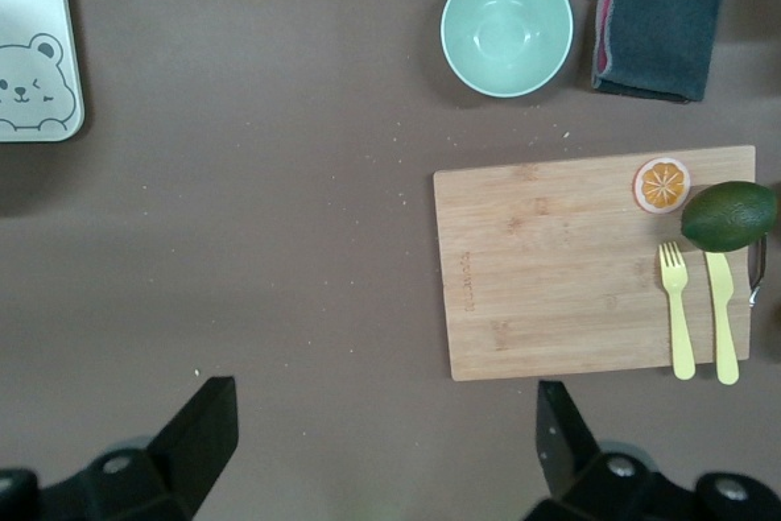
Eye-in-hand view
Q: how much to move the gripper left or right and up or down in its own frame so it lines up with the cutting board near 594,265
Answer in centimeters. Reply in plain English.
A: The in-plane displacement from the gripper axis to the cutting board near 594,265 amounts to 19.4 centimeters to the right and 4.7 centimeters down.
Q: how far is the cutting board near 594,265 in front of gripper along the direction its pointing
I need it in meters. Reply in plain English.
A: Along where the gripper points, the separation between its tips and the cutting board near 594,265 is 0.375 meters.
